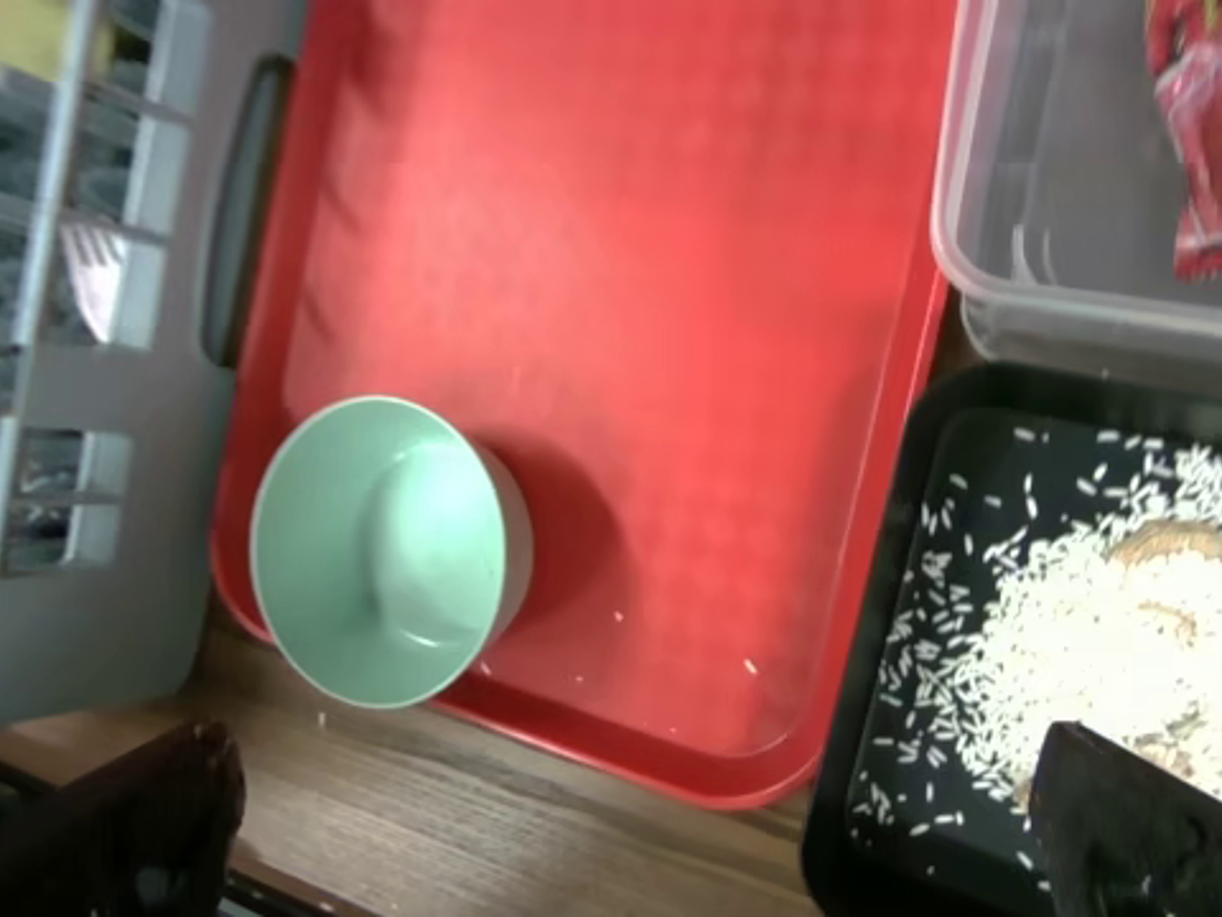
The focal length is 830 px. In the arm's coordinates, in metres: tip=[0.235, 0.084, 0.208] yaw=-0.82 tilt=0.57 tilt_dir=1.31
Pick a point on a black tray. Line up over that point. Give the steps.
Black tray: pixel (866, 877)
Where the gripper would land: (831, 580)
Gap right in the picture ≈ 0.013 m
Gap up in the picture ≈ -0.099 m
Picture right, in the arm's axes = (cos(yaw), sin(yaw)) = (cos(-0.82), sin(-0.82)) = (0.682, -0.731)
Picture up, in the arm's axes = (-sin(yaw), cos(yaw)) = (0.731, 0.682)
Move = gap right × picture right + gap up × picture up = 0.013 × (0.682, -0.731) + (-0.099) × (0.731, 0.682) = (-0.064, -0.077) m
New position = tip + move = (0.235, 0.084) + (-0.064, -0.077) = (0.171, 0.007) m
Distance to move = √((-0.064)² + (-0.077)²) = 0.100 m
Lined up before the move (within 0.02 m)? 0.100 ≥ 0.02, so no
